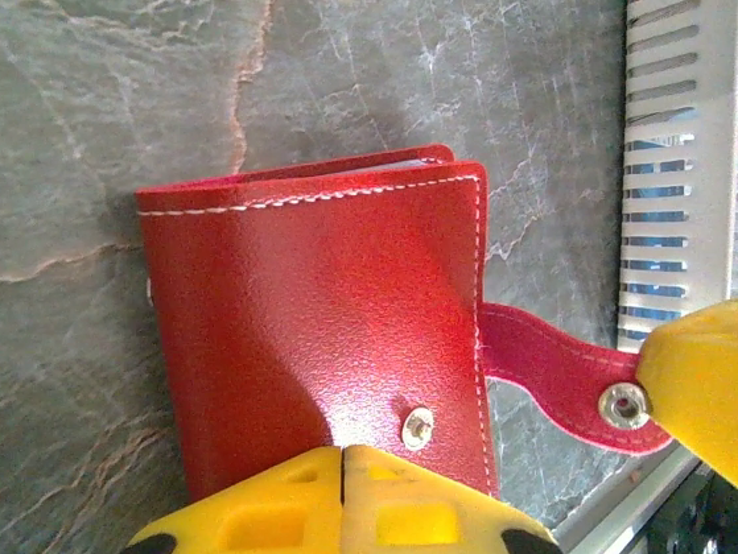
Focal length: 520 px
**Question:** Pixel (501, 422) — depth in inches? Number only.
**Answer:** 6.5

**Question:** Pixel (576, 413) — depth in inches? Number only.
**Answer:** 4.4

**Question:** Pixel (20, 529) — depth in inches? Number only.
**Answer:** 2.9

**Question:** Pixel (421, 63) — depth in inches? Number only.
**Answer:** 5.1

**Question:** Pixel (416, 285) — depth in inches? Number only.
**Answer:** 4.0

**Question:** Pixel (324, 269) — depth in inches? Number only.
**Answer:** 3.4

